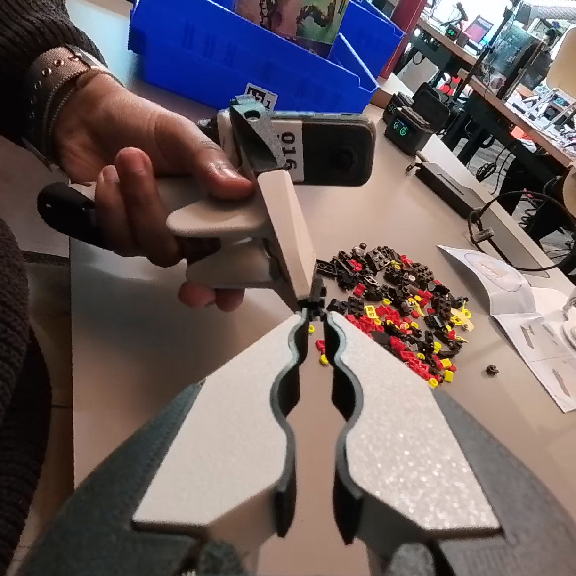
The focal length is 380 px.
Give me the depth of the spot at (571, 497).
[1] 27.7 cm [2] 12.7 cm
[1] 27.7 cm
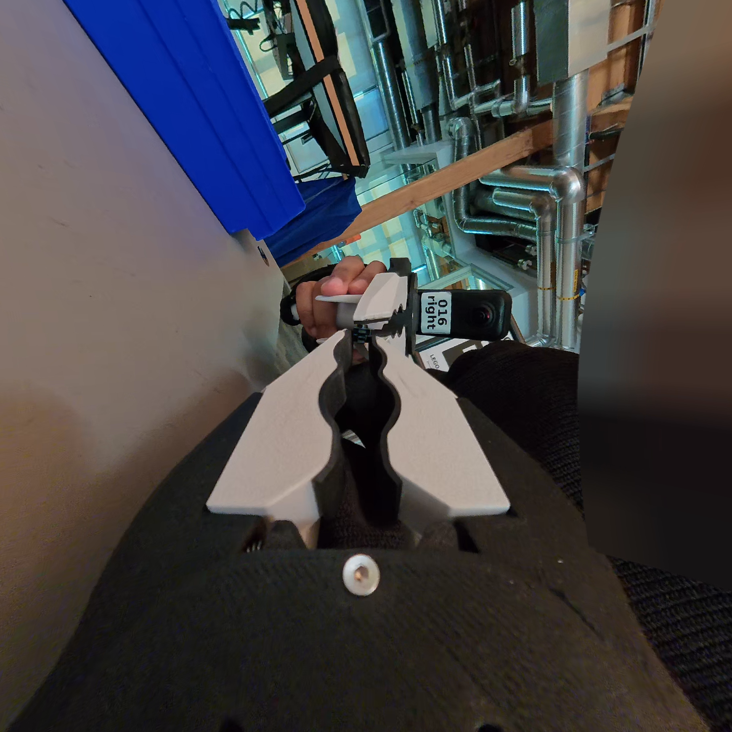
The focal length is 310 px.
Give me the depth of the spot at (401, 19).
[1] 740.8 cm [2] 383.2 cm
[2] 383.2 cm
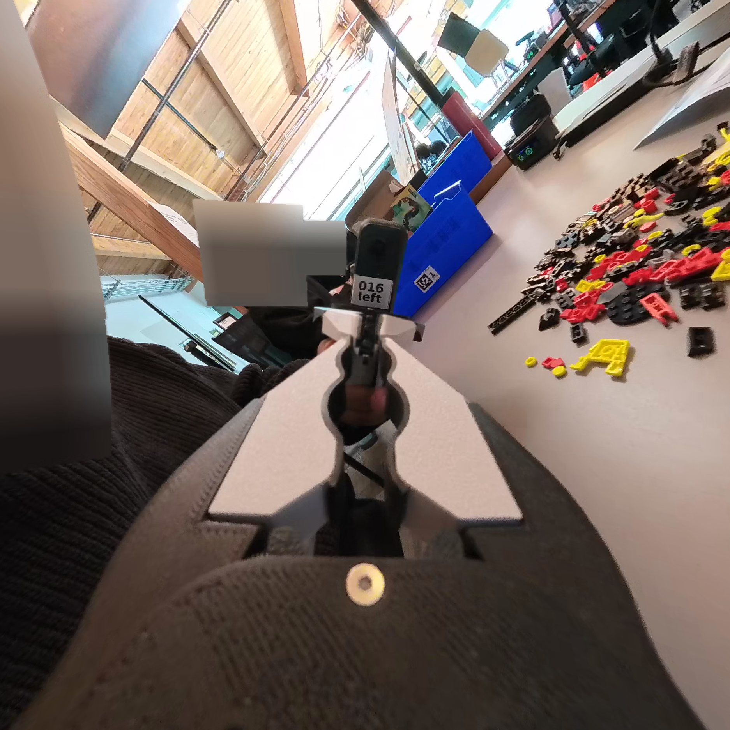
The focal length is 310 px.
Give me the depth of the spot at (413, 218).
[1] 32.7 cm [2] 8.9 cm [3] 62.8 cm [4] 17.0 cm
[3] 62.8 cm
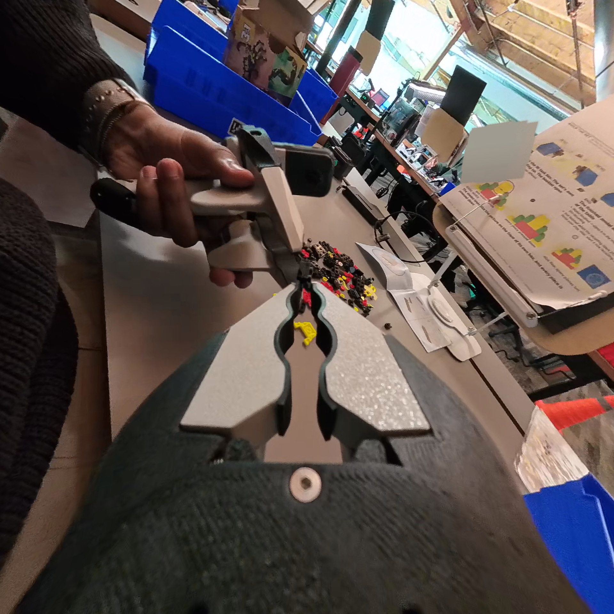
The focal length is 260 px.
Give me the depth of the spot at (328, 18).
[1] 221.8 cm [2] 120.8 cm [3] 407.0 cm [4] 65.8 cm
[3] 407.0 cm
